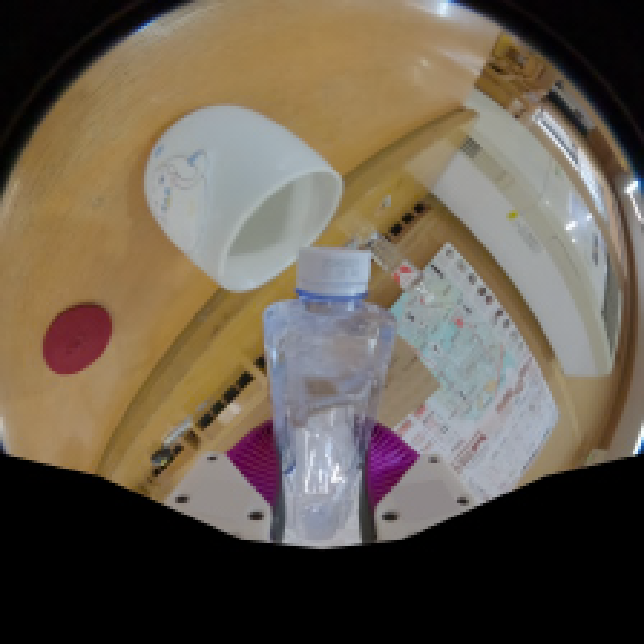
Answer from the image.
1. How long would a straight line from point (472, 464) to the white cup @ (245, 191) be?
116.7 centimeters.
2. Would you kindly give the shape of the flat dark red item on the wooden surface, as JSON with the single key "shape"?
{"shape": "round"}
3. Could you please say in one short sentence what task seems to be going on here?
The gripper seems to be holding a clear plastic bottle near a white cup, perhaps to pour from it.
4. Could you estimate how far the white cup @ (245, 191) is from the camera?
7.8 centimeters.
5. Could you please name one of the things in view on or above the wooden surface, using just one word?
Bottle
